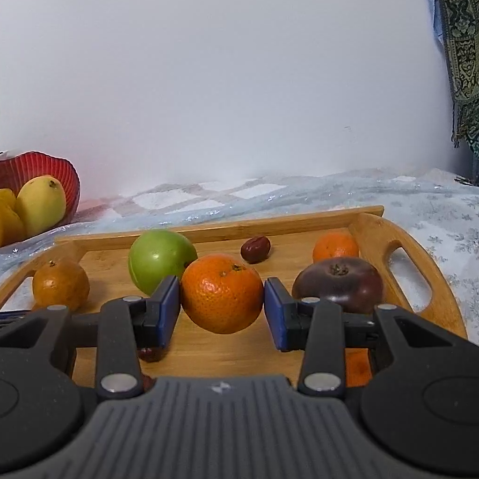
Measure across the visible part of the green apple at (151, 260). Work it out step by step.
True size ≈ 5.6 cm
Edges: (129, 273), (189, 241)
Apparent size = √((189 - 129)² + (273 - 241)²) = 68 px
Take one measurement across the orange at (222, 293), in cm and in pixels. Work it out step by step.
True size ≈ 3.4 cm
Edges: (219, 253), (226, 334)
Apparent size = √((226 - 219)² + (334 - 253)²) = 81 px
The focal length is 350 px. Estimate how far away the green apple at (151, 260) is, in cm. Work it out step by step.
Distance from the camera = focal length × true size / apparent size = 350 × 5.6 / 68 = 28.8 cm
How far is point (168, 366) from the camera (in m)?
0.221
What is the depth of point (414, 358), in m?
0.060
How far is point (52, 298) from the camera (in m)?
0.263
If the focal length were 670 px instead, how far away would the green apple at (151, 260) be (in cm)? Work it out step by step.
Distance from the camera = focal length × true size / apparent size = 670 × 5.6 / 68 = 55.2 cm
